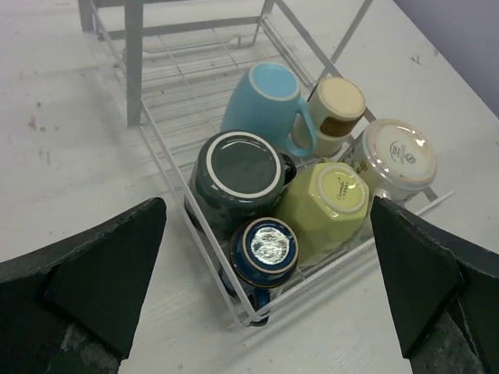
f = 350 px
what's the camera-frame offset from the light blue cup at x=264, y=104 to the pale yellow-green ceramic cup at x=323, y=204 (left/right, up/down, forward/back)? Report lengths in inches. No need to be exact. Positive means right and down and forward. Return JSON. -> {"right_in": 2, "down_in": 4, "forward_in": -2}
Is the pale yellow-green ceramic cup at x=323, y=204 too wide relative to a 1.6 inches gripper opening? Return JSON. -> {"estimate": true}
